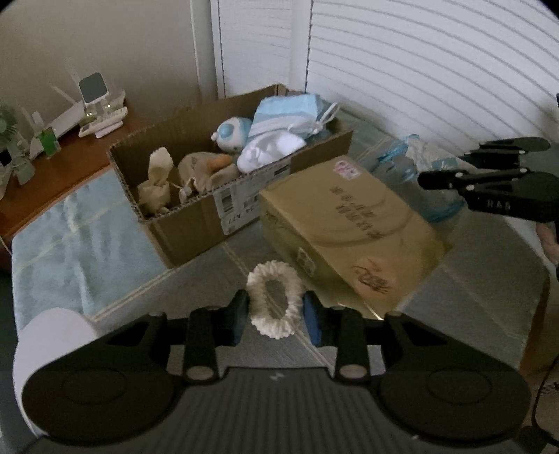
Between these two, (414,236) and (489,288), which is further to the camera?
(489,288)

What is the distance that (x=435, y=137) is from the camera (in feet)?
1.010

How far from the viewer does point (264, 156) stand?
0.743ft

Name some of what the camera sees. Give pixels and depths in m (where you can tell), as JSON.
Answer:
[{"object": "tan tissue pack", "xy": [348, 223], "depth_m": 0.172}, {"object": "white fluffy scrunchie", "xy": [274, 303]}, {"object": "grey mat", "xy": [210, 268], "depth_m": 0.219}, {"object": "open cardboard box", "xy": [196, 223], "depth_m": 0.193}]

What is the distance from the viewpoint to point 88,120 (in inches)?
19.87

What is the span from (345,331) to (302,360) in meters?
0.109

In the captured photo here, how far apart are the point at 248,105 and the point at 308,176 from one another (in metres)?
0.158

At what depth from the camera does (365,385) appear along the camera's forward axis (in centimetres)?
5.5

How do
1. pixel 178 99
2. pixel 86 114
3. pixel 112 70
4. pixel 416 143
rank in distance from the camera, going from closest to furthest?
pixel 416 143, pixel 86 114, pixel 112 70, pixel 178 99

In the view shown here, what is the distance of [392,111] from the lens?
0.345 meters

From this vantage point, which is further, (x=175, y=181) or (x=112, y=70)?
(x=112, y=70)

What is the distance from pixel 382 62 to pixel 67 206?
492 mm

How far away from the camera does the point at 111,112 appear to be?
1.616ft

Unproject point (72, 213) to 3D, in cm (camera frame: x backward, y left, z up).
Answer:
(-25.4, 25.7, 2.6)

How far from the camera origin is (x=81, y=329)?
114mm

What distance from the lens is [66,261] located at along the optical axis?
0.214 metres

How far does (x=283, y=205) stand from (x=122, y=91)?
718 mm

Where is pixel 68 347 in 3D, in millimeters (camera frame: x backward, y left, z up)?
(-106, 123, -67)
